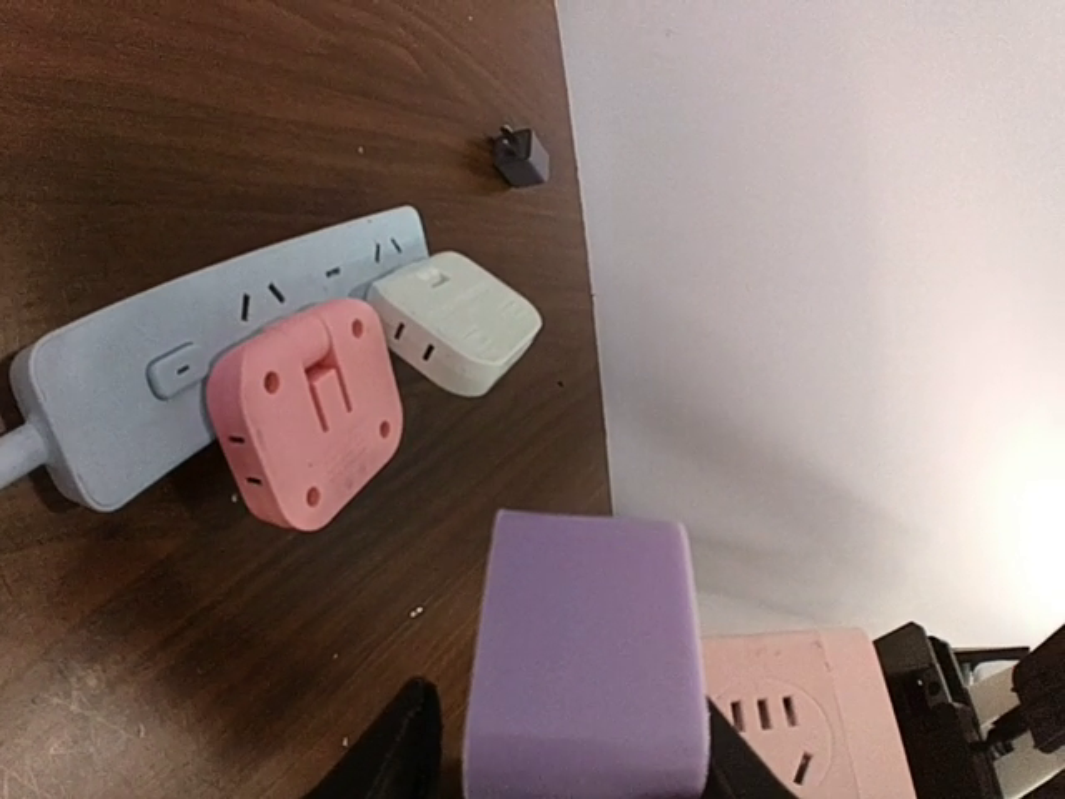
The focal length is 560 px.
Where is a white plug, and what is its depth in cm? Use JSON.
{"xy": [460, 325], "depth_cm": 19.2}
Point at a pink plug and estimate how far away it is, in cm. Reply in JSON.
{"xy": [305, 408], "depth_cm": 14.6}
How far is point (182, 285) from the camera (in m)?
0.12
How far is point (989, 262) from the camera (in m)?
0.46
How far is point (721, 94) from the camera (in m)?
0.52
